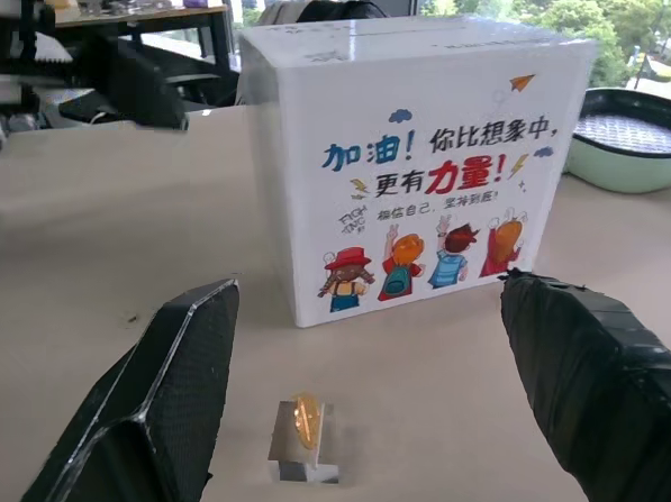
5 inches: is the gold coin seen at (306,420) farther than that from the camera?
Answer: Yes
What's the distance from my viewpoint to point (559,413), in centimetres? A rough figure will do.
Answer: Around 8 centimetres.
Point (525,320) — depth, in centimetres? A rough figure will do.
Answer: Estimated at 9 centimetres.
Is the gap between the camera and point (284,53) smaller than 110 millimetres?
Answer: No
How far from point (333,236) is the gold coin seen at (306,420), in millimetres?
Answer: My estimate is 90 millimetres.
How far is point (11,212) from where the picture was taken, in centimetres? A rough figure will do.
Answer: About 38 centimetres.
